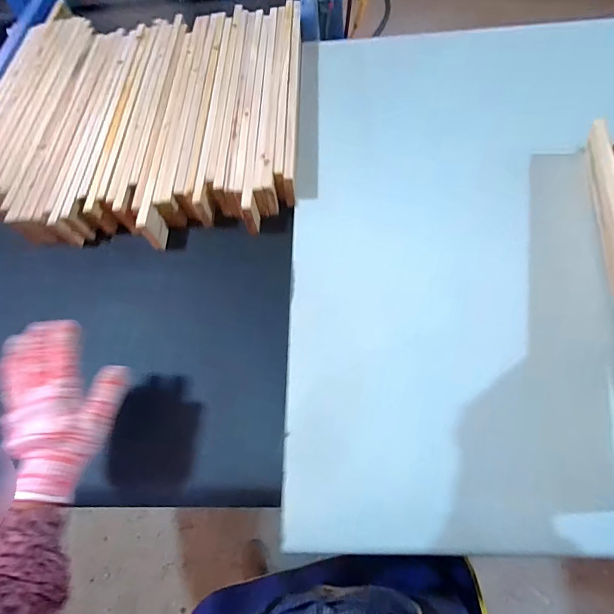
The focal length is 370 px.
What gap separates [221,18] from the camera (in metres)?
0.80

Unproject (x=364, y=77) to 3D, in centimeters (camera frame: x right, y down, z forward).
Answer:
(11.1, -43.7, 73.5)

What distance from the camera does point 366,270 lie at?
0.58m

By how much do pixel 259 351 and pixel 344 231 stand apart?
0.23m

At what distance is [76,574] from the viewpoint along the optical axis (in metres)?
1.18

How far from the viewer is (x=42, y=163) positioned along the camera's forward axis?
66.2 centimetres

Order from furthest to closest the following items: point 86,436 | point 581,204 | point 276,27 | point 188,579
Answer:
point 188,579 > point 276,27 > point 581,204 > point 86,436

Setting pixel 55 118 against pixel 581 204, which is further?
pixel 55 118

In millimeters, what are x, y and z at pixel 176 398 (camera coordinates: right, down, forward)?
(-174, 124, 503)

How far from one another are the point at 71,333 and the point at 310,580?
1.921 feet

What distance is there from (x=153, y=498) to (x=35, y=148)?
2.037ft

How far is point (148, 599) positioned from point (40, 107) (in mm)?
1334

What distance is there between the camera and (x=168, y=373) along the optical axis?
0.52 metres

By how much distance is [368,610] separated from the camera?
0.43 metres

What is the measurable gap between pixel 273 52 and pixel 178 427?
2.246 ft

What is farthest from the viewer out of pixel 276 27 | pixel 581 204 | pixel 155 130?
pixel 276 27

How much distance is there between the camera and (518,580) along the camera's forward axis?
3.383 feet

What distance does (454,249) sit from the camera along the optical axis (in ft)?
1.88

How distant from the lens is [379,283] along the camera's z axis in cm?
56.3

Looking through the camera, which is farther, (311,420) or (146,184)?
(146,184)

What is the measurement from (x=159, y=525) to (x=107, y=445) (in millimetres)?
951

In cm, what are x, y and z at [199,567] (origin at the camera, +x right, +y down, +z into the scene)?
(-33.1, 80.8, 113.3)
